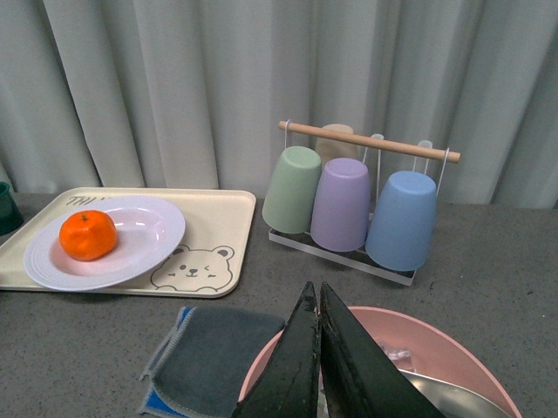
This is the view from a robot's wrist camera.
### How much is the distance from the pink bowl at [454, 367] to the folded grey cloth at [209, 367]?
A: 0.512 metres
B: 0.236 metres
B

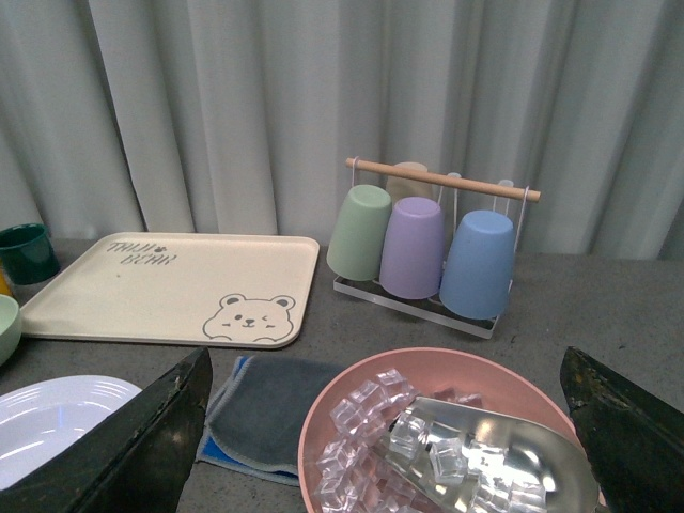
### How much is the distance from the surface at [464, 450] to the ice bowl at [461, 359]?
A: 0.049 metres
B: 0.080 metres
B

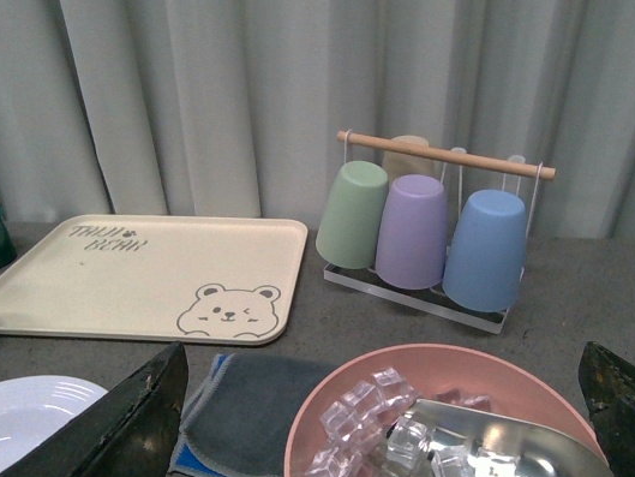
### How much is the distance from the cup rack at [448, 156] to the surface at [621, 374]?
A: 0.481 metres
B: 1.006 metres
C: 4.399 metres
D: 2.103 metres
A

